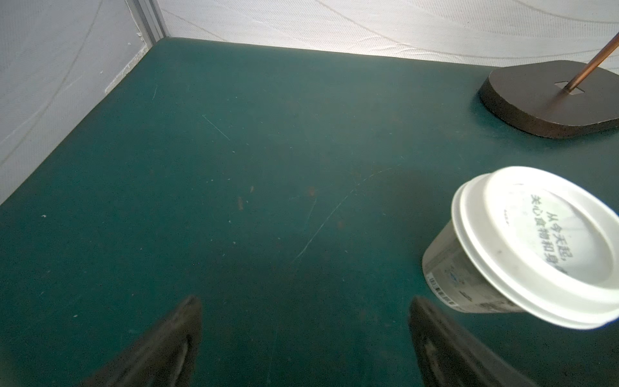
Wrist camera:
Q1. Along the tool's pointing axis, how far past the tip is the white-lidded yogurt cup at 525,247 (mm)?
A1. 10 mm

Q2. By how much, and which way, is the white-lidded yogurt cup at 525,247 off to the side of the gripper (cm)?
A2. Right: 9.5 cm

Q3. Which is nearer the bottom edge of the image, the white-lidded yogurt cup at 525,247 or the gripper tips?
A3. The gripper tips

